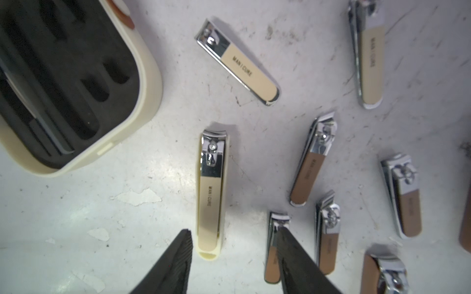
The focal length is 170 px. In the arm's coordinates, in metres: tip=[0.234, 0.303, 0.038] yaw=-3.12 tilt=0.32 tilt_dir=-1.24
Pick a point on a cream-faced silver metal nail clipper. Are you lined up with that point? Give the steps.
Cream-faced silver metal nail clipper: at (367, 13)
Where the gripper would land: (237, 214)
Error right in the picture ≈ 0.066 m
Error up in the picture ≈ 0.113 m
Picture right, in the arm's axes = (cos(yaw), sin(yaw)) = (cos(-3.12), sin(-3.12)) = (-1.000, -0.022)
Picture up, in the arm's axes = (-sin(yaw), cos(yaw)) = (0.022, -1.000)
Move = error right × picture right + error up × picture up = 0.066 × (-1.000, -0.022) + 0.113 × (0.022, -1.000) = (-0.064, -0.114) m
Goal = tip + move = (0.234, 0.303) + (-0.064, -0.114) = (0.170, 0.189) m
Distance to move = √((-0.064)² + (-0.114)²) = 0.131 m
Lined up (within 0.02 m)? 0.131 ≥ 0.02, so no
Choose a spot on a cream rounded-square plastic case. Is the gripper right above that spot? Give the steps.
Cream rounded-square plastic case: at (71, 128)
Where the gripper would land: (237, 214)
Error right in the picture ≈ -0.101 m
Error up in the picture ≈ 0.058 m
Picture right, in the arm's axes = (cos(yaw), sin(yaw)) = (cos(-3.12), sin(-3.12)) = (-1.000, -0.022)
Picture up, in the arm's axes = (-sin(yaw), cos(yaw)) = (0.022, -1.000)
Move = error right × picture right + error up × picture up = -0.101 × (-1.000, -0.022) + 0.058 × (0.022, -1.000) = (0.102, -0.056) m
Goal = tip + move = (0.234, 0.303) + (0.102, -0.056) = (0.336, 0.247) m
Distance to move = √(0.102² + (-0.056)²) = 0.116 m
Lined up (within 0.02 m)? 0.116 ≥ 0.02, so no
